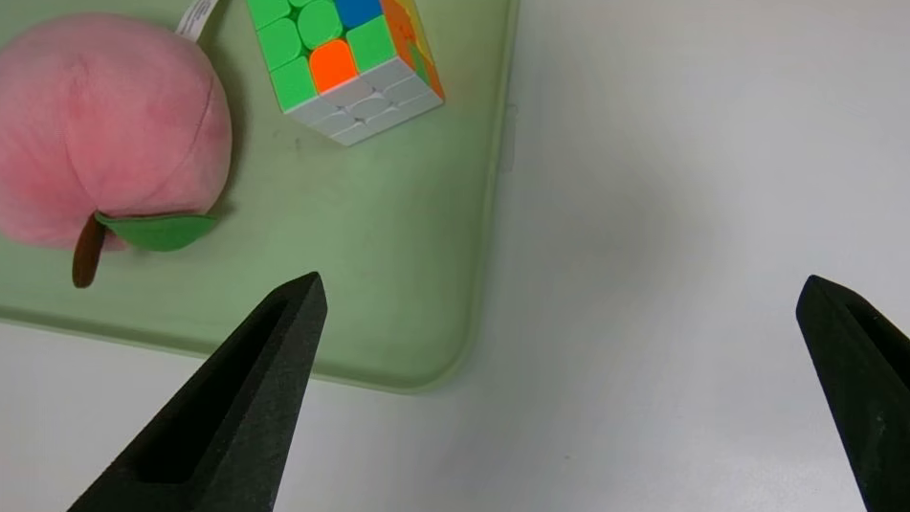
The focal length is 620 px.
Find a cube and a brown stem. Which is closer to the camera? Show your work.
Cube: at (336, 21), depth ≈ 24.6 cm
Brown stem: at (90, 241), depth ≈ 28.1 cm
Comparison: 24.6 < 28.1
Answer: cube
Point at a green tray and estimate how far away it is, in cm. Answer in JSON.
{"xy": [366, 212], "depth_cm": 30.7}
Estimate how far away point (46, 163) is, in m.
0.256
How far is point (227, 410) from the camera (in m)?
0.089
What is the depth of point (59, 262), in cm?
35.4
